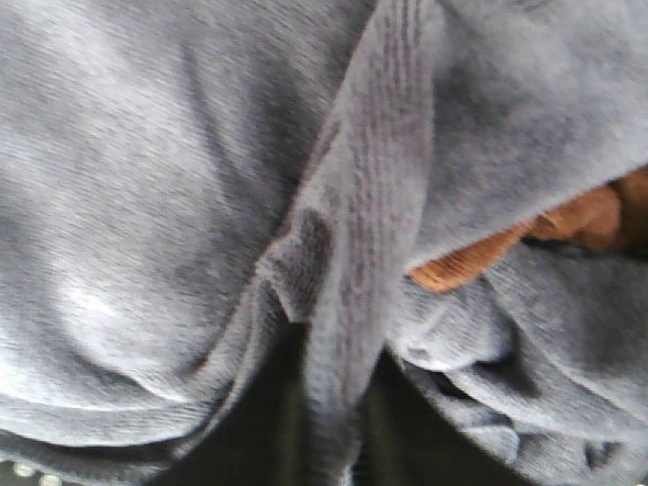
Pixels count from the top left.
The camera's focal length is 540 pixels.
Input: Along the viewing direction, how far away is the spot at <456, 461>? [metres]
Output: 0.069m
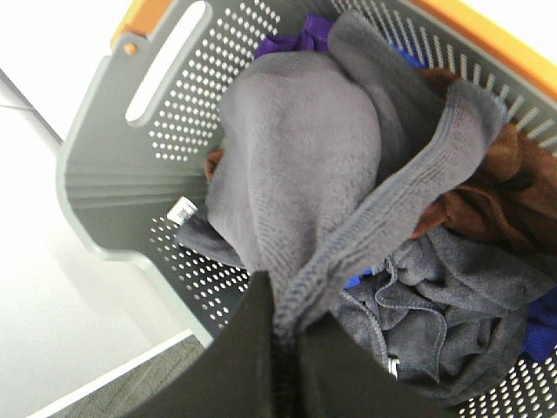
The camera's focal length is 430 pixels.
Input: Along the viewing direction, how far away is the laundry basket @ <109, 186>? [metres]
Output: 0.373m
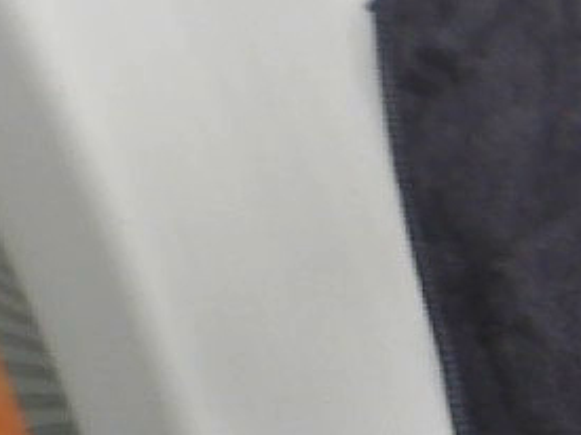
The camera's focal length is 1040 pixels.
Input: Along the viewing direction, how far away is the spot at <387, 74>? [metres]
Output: 0.437m
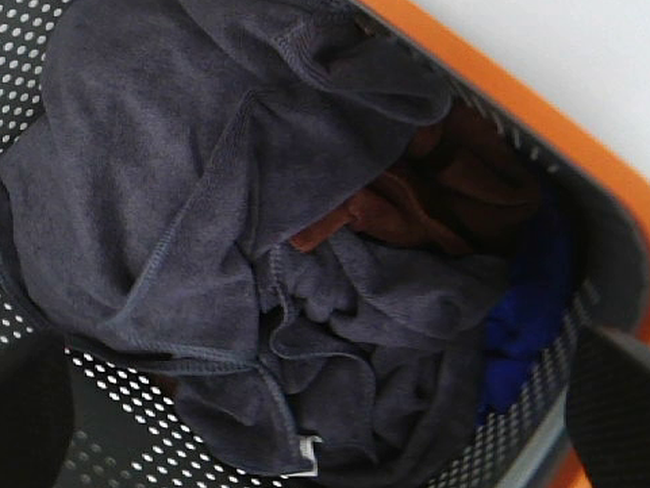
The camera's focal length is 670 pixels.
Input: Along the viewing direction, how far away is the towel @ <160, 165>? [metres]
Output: 0.358m
